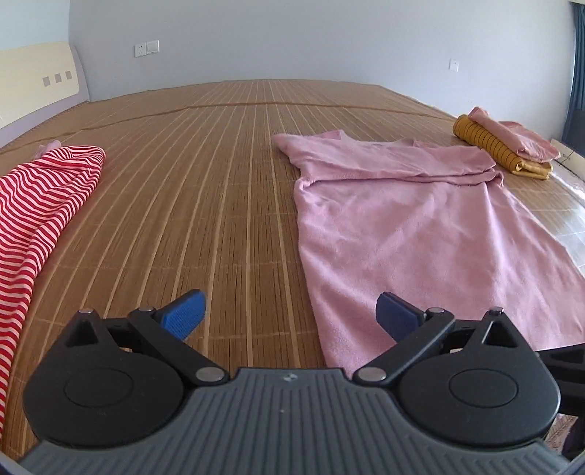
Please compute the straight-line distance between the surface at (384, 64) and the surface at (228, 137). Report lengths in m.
1.574 m.
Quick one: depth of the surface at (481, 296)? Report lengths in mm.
192 mm.
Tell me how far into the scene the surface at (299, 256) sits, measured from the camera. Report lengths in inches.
9.3 in.
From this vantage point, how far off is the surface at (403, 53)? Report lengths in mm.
1467 mm.
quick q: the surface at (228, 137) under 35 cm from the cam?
Nope.
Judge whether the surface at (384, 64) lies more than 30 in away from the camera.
Yep.
